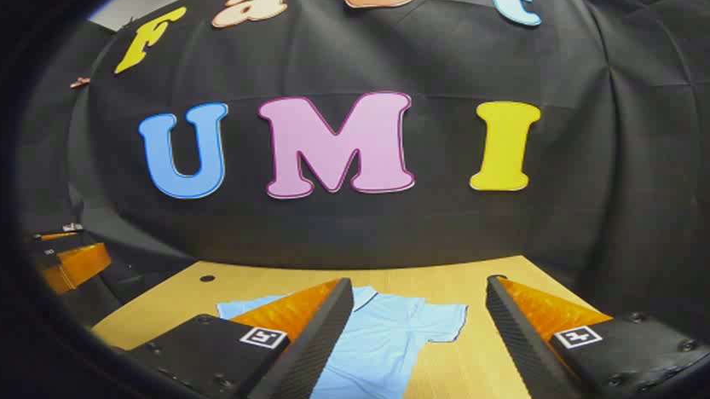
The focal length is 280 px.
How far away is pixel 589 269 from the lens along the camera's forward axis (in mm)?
698

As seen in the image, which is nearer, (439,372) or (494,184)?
(439,372)

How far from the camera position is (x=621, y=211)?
581 millimetres

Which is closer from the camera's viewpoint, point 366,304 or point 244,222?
point 366,304

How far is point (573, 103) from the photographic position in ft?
1.914

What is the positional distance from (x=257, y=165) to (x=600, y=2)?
4.503 feet

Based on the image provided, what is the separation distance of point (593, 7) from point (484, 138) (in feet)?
2.663

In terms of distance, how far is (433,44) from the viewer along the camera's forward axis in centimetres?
57.5

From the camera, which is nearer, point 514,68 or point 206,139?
point 514,68

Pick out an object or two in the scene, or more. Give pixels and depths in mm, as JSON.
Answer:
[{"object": "shirt", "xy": [376, 355], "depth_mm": 455}]

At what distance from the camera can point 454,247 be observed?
2.465 ft

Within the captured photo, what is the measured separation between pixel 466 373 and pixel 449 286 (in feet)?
1.149

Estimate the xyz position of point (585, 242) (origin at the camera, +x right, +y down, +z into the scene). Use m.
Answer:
(0.808, 0.207, 0.706)

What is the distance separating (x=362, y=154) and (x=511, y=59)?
0.524 meters

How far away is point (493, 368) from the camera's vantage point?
1.175 feet

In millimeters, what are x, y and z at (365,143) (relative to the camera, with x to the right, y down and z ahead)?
(23, -157, 665)

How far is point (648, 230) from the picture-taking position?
0.495 m

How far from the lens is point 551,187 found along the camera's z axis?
0.672 meters
